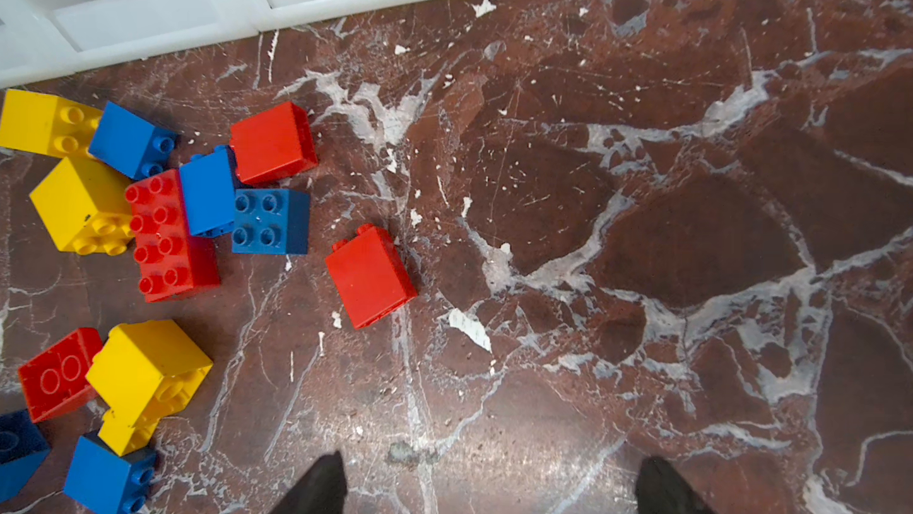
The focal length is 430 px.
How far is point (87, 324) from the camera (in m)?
0.265
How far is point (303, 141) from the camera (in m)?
0.232
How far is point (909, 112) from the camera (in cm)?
18.6
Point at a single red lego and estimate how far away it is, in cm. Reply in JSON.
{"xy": [371, 276], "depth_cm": 21.3}
